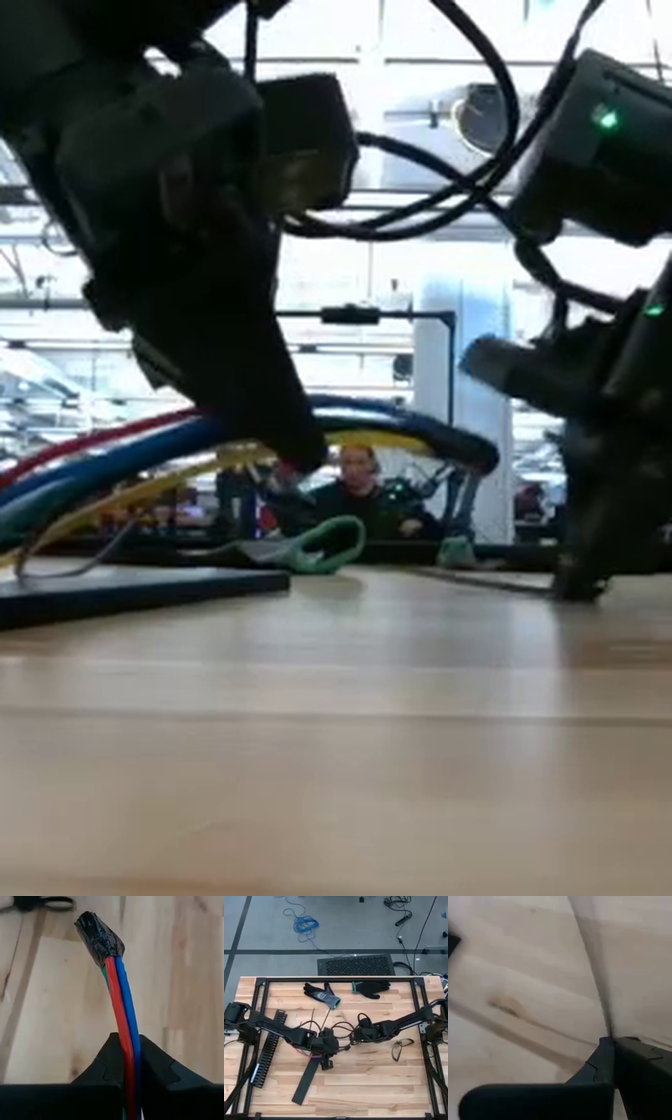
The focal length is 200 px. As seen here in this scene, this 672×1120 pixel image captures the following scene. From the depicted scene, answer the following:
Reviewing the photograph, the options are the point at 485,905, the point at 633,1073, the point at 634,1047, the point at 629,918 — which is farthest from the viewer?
the point at 485,905

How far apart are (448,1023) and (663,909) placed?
0.169 meters

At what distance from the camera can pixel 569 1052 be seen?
4.69 inches

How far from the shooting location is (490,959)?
0.498ft

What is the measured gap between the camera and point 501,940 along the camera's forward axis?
0.485 ft

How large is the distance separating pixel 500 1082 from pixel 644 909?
0.140 m

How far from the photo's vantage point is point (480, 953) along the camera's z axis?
15.7cm

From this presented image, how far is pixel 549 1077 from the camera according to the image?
125mm

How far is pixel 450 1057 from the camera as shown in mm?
165

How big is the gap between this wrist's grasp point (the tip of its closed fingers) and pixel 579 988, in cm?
3.8

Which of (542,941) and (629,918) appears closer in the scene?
(629,918)

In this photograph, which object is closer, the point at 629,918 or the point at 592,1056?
the point at 592,1056

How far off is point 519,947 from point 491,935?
2.8 cm

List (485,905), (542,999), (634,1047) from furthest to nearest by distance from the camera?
(485,905)
(542,999)
(634,1047)

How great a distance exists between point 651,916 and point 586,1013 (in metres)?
0.064

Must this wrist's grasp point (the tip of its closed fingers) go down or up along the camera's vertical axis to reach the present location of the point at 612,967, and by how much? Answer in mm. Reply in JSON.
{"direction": "up", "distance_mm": 42}

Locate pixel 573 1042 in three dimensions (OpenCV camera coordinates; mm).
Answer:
(8, 20, 118)

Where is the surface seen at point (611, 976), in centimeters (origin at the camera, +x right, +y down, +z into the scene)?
(2.9, -1.8, 10.9)

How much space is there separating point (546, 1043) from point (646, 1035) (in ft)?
0.198

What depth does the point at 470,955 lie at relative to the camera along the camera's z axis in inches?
6.35

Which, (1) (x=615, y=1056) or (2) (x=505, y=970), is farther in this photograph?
(2) (x=505, y=970)

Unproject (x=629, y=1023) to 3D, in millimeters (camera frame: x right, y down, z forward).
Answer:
(38, 8, 103)

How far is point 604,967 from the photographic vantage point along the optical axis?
0.112m

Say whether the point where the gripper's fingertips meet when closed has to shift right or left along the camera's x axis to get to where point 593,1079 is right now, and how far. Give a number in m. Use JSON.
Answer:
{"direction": "left", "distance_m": 0.019}

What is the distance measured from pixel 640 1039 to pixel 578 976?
0.051 m

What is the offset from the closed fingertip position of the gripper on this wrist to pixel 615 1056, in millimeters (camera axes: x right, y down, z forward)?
(-6, 1, -27)

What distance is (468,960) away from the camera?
162 mm
